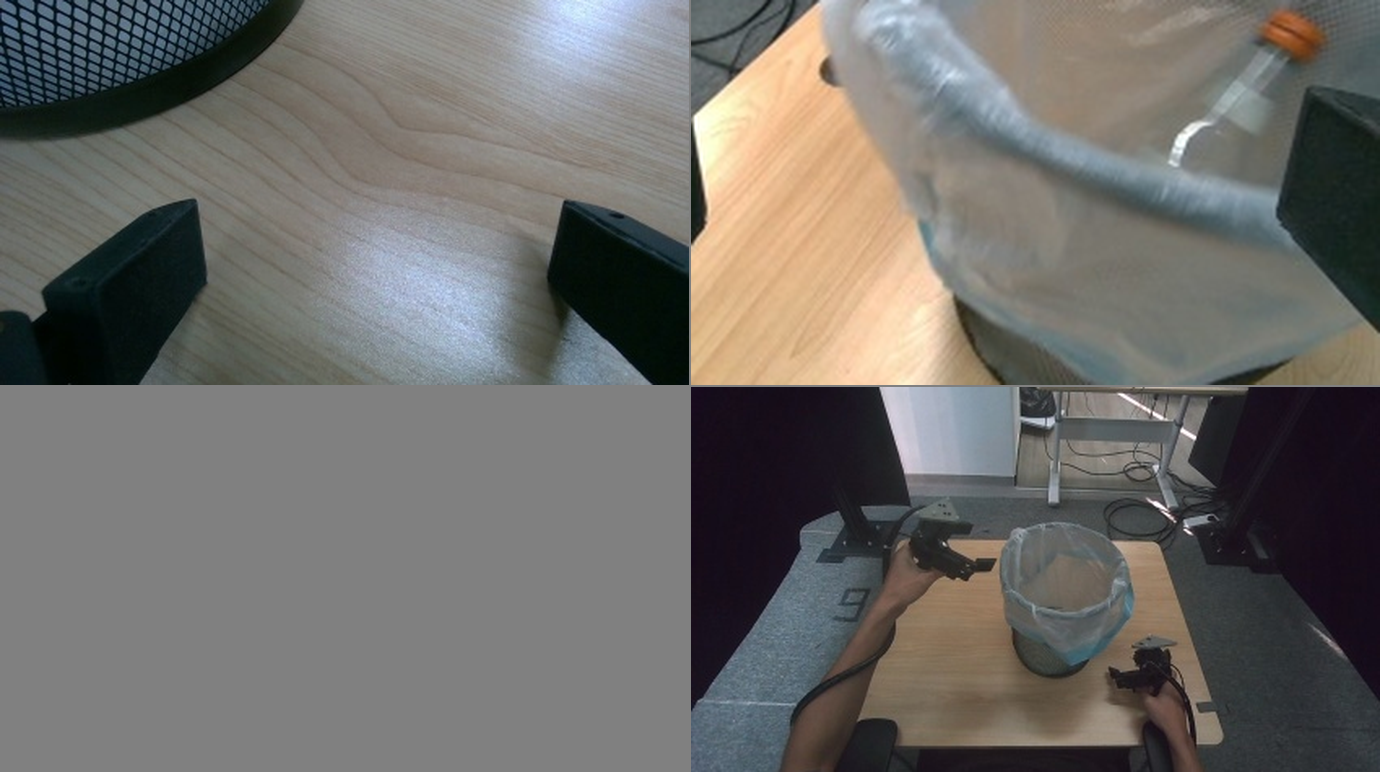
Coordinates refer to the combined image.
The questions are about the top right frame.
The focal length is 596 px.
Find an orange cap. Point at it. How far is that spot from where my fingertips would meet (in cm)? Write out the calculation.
Where the fingertips would meet: at (979, 89), depth ~ 10.8 cm
Orange cap: at (1290, 37), depth ~ 28.6 cm
Forward = object depth - fingertip depth = 28.6 - 10.8 = 17.8 cm
Right of the fingertips ~ 15.9 cm
Down from the fingertips ~ -3.3 cm
Total distance = sqrt(forward**2 + right**2 + down**2) = sqrt(17.8**2 + 15.9**2 + (-3.3)**2) = 24.1 cm
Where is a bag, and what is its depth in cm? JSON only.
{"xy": [1195, 4], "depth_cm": 31.3}
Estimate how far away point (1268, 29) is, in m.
0.294
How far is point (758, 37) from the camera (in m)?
1.551
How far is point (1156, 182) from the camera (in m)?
0.131
